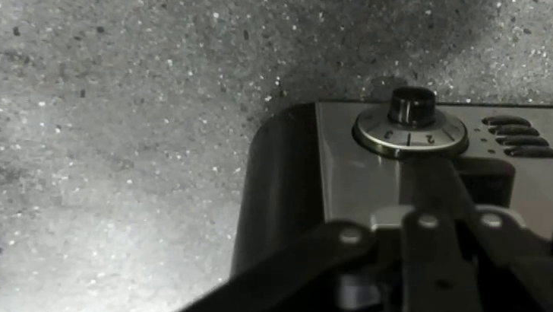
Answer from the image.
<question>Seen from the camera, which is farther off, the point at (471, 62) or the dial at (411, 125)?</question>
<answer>The point at (471, 62).</answer>
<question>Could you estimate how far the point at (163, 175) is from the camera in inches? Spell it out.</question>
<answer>Twelve inches.</answer>
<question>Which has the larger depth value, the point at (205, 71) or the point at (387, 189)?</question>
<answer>The point at (205, 71).</answer>
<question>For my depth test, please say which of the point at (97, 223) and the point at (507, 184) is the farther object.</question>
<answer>The point at (97, 223).</answer>
